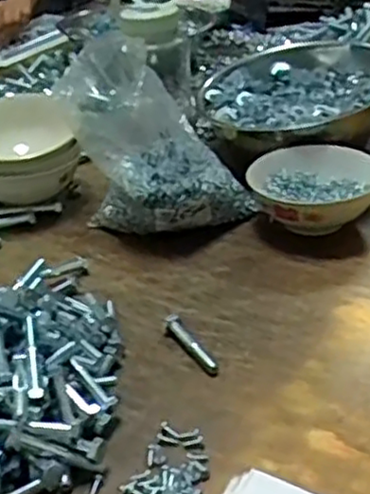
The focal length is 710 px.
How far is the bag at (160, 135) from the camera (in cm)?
74.0
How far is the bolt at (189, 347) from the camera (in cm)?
58.4
